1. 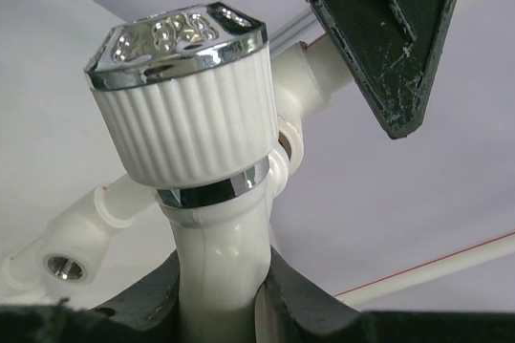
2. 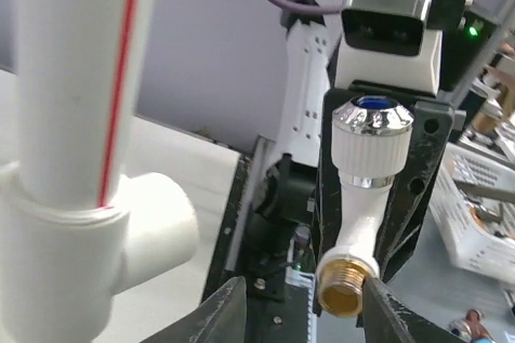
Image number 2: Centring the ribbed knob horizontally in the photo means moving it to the left.
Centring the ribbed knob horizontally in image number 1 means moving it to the right.
